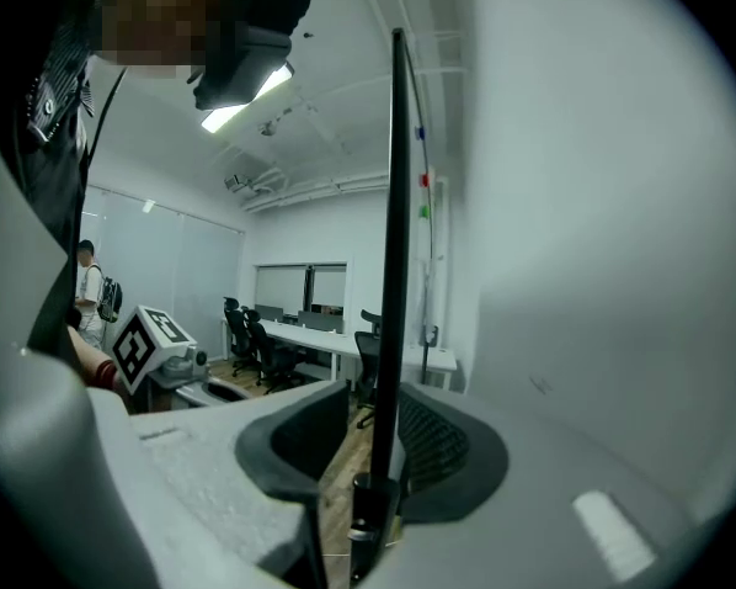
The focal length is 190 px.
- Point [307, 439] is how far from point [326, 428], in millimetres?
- 14 millimetres
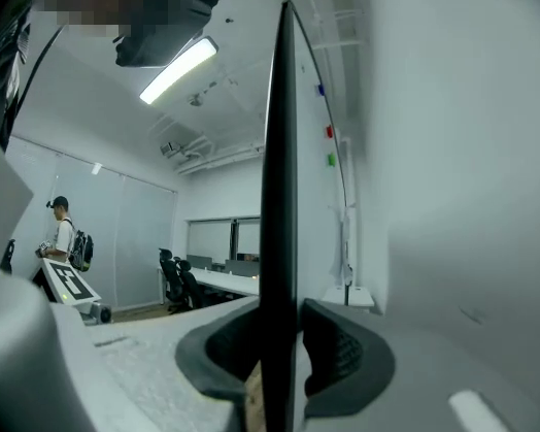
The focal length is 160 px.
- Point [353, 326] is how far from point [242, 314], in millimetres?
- 56 millimetres
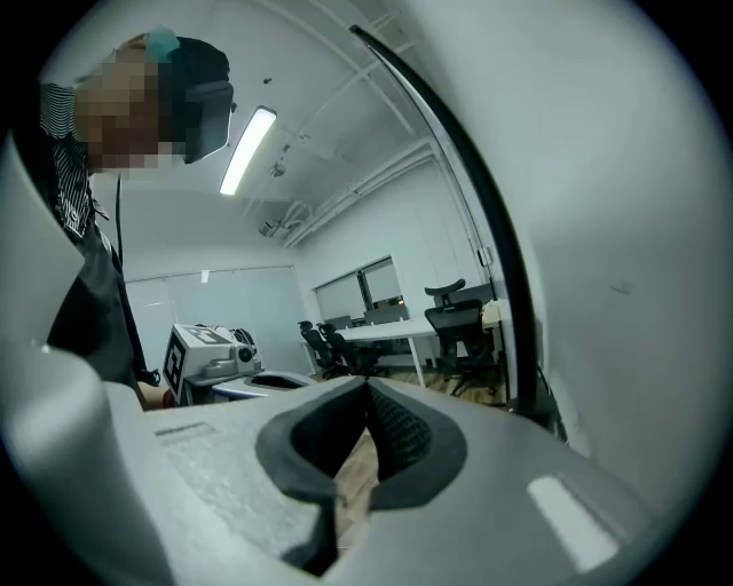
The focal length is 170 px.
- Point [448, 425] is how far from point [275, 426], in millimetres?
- 69 millimetres
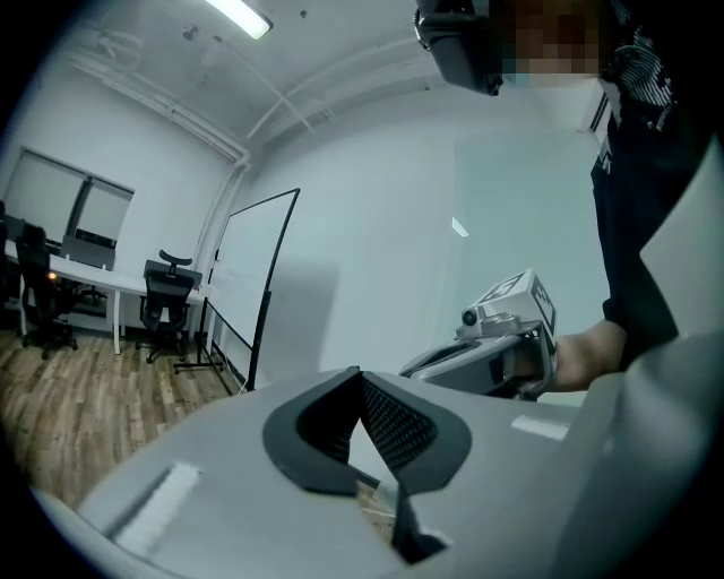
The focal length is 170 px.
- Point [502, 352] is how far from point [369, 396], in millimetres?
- 100 millimetres
